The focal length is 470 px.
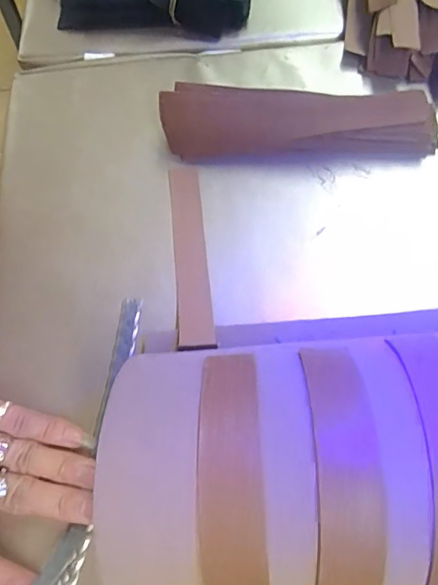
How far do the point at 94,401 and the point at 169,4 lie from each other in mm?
284

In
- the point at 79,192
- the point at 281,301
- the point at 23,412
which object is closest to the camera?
the point at 23,412

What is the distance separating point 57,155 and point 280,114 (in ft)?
0.511

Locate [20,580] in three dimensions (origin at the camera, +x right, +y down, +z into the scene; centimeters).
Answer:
(-9.3, 13.4, 24.0)

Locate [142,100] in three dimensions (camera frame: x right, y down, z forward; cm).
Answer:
(-5.4, -14.0, 33.3)

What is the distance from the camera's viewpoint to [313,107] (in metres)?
0.285

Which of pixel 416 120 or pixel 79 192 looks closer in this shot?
pixel 416 120

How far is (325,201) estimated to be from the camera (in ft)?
0.971

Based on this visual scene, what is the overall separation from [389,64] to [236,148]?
0.123 m

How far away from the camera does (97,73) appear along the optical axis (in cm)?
34.8

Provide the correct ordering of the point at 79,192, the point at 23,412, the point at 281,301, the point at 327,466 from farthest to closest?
the point at 79,192
the point at 281,301
the point at 23,412
the point at 327,466

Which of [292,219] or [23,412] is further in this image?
[292,219]

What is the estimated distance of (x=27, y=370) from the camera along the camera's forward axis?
28.7cm

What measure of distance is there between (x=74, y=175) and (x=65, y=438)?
0.168 m

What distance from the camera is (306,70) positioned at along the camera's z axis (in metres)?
0.328

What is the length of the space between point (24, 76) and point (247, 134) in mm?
183

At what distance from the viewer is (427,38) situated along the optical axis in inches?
11.67

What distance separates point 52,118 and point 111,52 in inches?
2.92

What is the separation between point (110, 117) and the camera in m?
0.333

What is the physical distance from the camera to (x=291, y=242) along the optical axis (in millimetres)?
291

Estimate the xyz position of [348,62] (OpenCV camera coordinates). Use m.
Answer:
(0.094, -0.167, 0.323)

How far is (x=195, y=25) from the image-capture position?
0.350 m

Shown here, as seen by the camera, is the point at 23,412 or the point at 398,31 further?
the point at 398,31
